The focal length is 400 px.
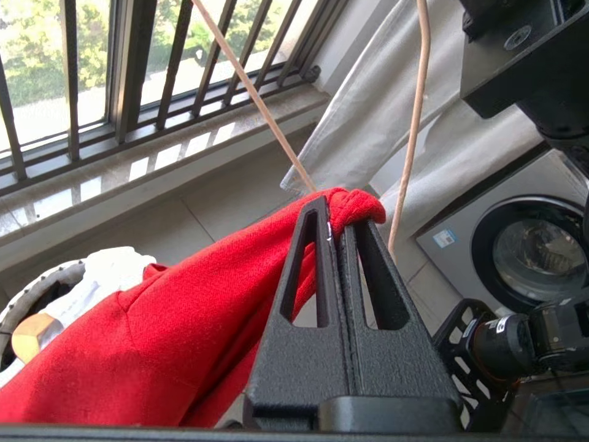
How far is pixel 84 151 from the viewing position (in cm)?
111.2

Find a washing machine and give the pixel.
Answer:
[542, 252]

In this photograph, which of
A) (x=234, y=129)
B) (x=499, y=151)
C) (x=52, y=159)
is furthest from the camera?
(x=234, y=129)

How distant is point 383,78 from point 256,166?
97.9cm

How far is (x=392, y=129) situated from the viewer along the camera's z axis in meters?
0.883

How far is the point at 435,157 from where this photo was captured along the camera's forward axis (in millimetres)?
868

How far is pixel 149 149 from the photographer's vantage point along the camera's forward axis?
1257 mm

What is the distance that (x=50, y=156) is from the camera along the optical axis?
105.7 centimetres

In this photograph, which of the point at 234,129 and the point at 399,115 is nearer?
the point at 399,115

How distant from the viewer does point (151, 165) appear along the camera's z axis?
4.052 feet

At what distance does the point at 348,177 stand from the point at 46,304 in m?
0.767

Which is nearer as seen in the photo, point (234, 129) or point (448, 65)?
point (448, 65)

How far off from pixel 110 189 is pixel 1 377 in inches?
21.16

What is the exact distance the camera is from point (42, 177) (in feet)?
3.376

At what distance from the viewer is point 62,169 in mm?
1071

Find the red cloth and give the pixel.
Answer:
(149, 344)

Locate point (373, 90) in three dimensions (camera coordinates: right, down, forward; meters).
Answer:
(0.169, -0.277, 0.855)

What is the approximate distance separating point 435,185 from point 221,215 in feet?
3.070

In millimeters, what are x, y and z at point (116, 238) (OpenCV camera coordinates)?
(-601, 60, 1358)

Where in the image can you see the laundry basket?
[5,316]
